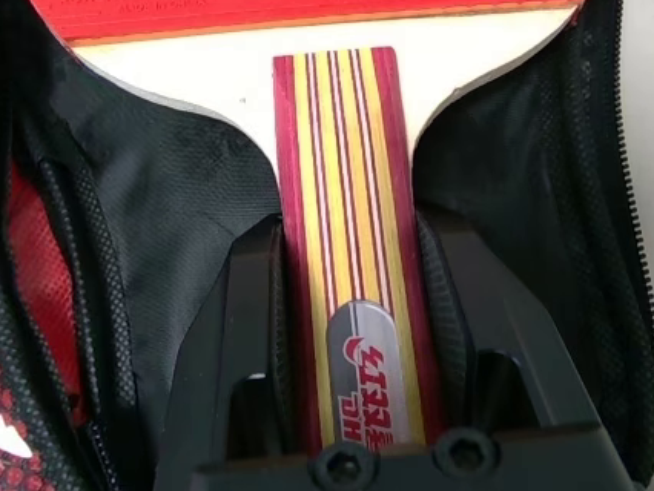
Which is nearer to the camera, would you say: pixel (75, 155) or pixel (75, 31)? Pixel (75, 31).
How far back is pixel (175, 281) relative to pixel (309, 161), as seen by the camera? 2.5 cm.
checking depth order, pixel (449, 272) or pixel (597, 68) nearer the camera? Pixel (449, 272).
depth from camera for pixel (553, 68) 12.9 cm.
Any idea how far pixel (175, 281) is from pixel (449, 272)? 6.3 cm.
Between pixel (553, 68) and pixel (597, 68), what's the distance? 1.0 cm.
